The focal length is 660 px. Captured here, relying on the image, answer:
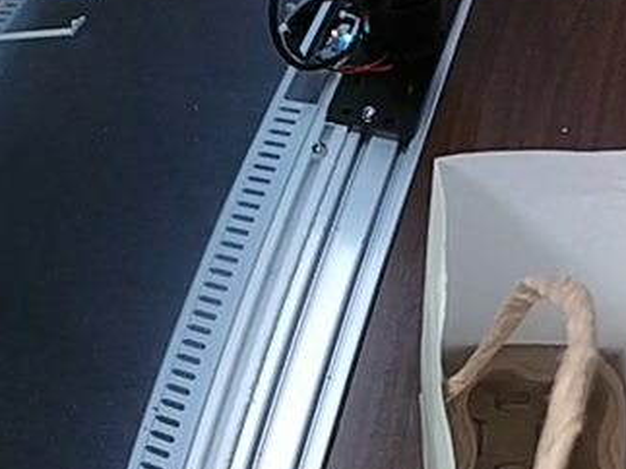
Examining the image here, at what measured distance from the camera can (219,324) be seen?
0.451 meters

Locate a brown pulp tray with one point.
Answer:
[588,464]

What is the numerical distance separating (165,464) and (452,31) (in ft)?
1.343

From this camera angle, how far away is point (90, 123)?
1.804ft

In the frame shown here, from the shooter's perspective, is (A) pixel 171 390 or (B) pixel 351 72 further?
(B) pixel 351 72

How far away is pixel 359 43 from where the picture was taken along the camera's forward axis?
0.533 meters

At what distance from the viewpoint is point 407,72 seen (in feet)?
1.682

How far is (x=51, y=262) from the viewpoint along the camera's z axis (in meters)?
0.495

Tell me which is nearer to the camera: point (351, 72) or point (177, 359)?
point (177, 359)

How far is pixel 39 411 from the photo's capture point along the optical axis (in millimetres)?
443

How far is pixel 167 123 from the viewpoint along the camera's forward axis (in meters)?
0.535

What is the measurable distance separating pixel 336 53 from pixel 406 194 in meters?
0.149

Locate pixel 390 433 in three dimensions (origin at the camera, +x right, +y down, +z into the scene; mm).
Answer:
(48, 126, 403)

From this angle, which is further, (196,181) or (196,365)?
(196,181)

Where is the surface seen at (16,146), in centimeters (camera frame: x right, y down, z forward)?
(-26.9, -8.3, 55.5)

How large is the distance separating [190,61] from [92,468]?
342 mm

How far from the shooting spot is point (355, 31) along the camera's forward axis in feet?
1.791

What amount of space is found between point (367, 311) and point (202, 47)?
0.287 metres
